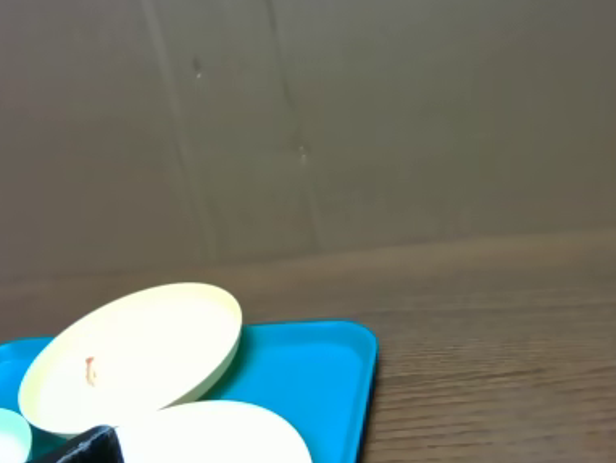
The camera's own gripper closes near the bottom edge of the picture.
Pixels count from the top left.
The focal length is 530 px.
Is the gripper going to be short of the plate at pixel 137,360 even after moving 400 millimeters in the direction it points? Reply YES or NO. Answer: NO
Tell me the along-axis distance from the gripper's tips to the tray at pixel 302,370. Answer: About 28.4 centimeters
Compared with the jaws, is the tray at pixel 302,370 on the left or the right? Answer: Left
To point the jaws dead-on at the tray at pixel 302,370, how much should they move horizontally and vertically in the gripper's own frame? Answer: Left 5.8 centimeters, then down 18.7 centimeters
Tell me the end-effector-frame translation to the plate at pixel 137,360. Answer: Left 21.1 centimeters, then down 20.1 centimeters, then forward 31.5 centimeters
